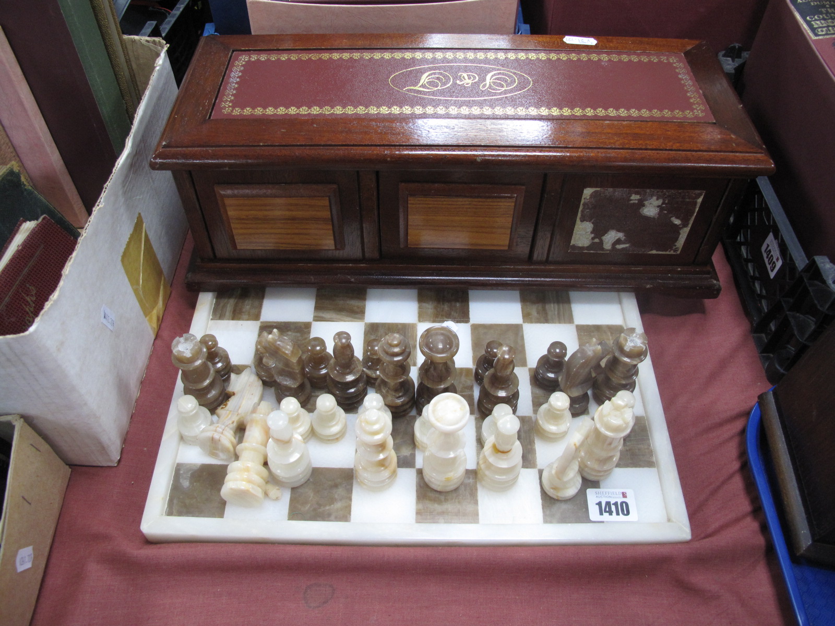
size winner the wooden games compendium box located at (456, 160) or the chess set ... The wooden games compendium box
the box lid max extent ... 400 millimetres
